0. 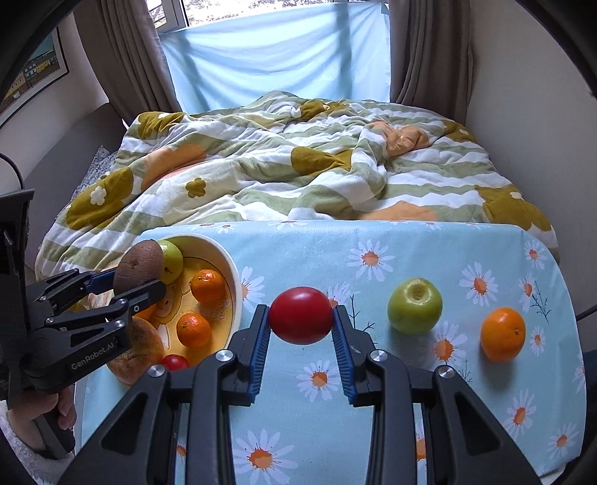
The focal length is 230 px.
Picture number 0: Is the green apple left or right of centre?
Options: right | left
right
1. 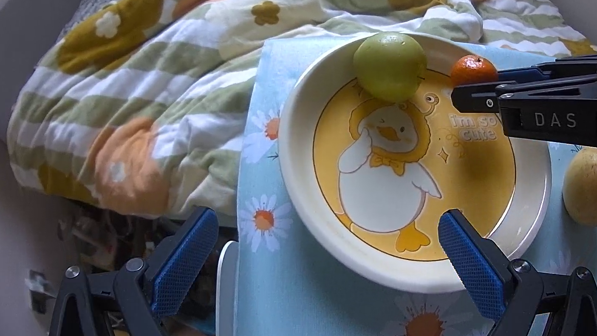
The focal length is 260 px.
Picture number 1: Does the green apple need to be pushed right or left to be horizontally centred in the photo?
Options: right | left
left
